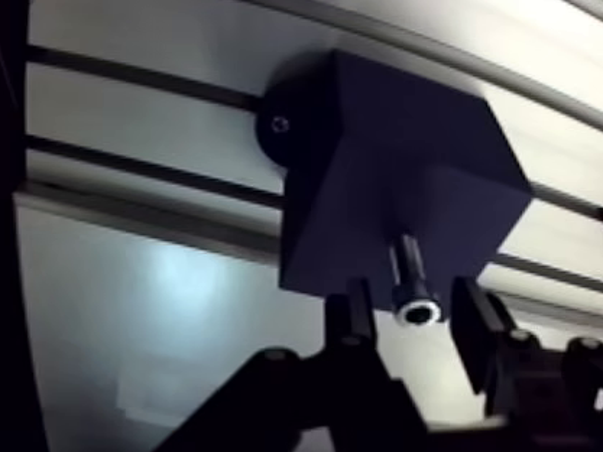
In this picture, how far from the camera is the dark blue block near (398, 172)?
18.2 cm
How far off is the slotted table near (138, 129) from whoever took this picture?
25.2 cm
Which one is closer up, point (100, 353) or point (527, 380)?
Point (527, 380)
Along the viewing direction, how far away is point (168, 381)?
37.0 cm
Checking: how far is point (94, 35) from my camera right now?
22.0 cm
Estimate the true distance between point (94, 35) and the dark blue block near (398, 172).
14.4 cm
Which is closest to the camera between point (488, 94) and point (430, 228)?
Point (430, 228)
